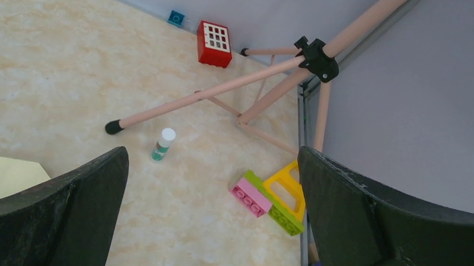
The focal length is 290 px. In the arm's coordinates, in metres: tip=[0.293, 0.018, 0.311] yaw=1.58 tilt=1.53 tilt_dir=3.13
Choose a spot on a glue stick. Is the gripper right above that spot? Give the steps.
Glue stick: at (167, 134)
Where the gripper would land: (124, 260)
Offset right in the picture: about 0.017 m
Offset up in the picture: about 0.144 m
Picture right, in the arm's axes = (cos(yaw), sin(yaw)) = (cos(1.58), sin(1.58)) = (-0.009, 1.000)
Picture up, in the arm's axes = (-sin(yaw), cos(yaw)) = (-1.000, -0.009)
Move = offset right * picture right + offset up * picture up = 0.017 * (-0.009, 1.000) + 0.144 * (-1.000, -0.009) = (-0.144, 0.016) m
Target = tip + move = (0.293, 0.018) + (-0.144, 0.016) = (0.149, 0.034) m
Distance to move = sqrt((-0.144)^2 + 0.016^2) = 0.145 m
Lined up (within 0.02 m)? 0.145 >= 0.02, so no
